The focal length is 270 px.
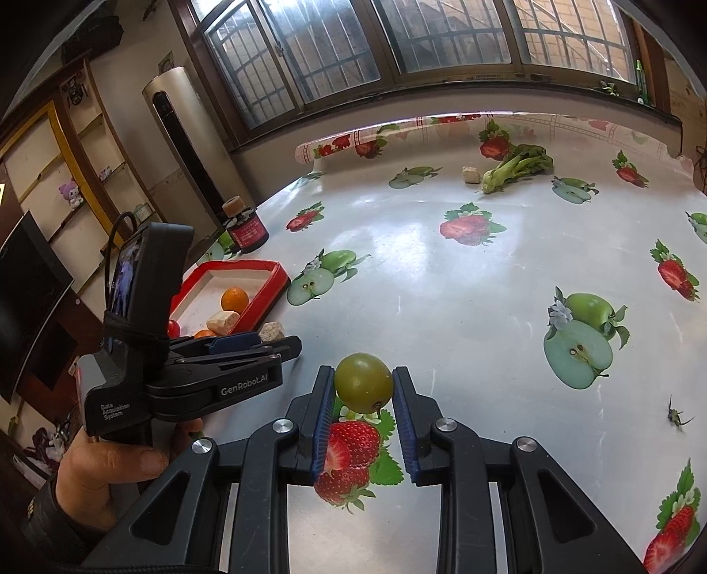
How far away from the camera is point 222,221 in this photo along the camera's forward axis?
5.917 feet

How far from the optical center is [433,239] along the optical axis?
28.4 cm

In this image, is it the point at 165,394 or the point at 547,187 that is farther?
the point at 547,187

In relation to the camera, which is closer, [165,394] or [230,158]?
[165,394]

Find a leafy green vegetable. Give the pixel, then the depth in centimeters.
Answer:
(515,170), 30.9 centimeters

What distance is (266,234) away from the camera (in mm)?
429

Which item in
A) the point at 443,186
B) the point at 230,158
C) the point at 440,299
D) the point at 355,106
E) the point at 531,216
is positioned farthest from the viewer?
the point at 230,158

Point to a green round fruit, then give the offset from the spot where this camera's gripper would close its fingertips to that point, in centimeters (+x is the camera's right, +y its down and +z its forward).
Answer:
[363, 382], offset (0.0, -0.5, -2.4)

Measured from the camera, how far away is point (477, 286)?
0.719 feet

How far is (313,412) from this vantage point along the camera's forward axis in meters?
0.085

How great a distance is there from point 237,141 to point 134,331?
7.215 feet

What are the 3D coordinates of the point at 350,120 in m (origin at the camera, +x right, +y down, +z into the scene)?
(-0.054, -0.974, 1.208)

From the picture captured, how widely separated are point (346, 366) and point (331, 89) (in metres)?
1.798

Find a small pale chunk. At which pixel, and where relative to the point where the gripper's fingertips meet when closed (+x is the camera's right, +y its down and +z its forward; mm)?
(472, 175), offset (160, -223, 210)

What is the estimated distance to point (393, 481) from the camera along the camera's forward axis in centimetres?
13.9

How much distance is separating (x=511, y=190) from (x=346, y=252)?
0.241 metres

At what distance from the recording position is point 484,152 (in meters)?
0.398

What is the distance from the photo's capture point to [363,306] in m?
0.247

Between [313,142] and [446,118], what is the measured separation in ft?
0.915

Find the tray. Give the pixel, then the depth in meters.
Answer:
(269, 289), 0.280 meters

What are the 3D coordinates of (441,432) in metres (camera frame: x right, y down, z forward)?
(0.024, 0.038, 0.071)
